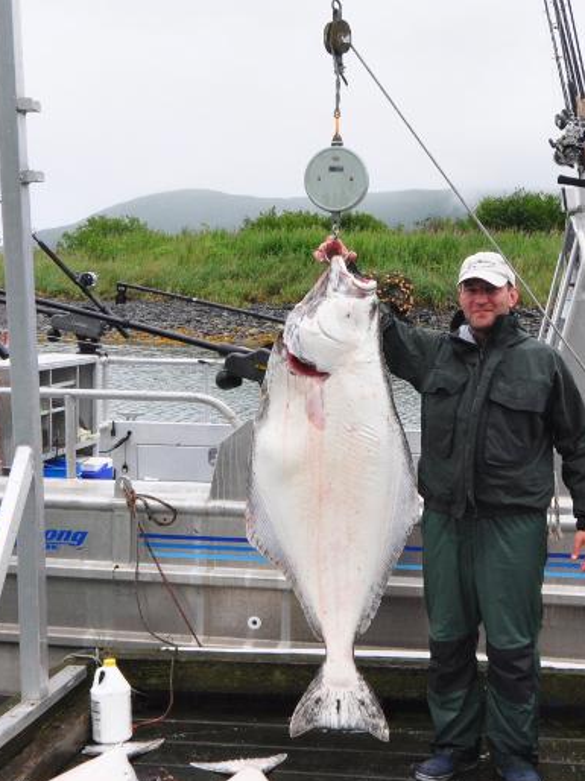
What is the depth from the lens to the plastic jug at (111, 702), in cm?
432.4
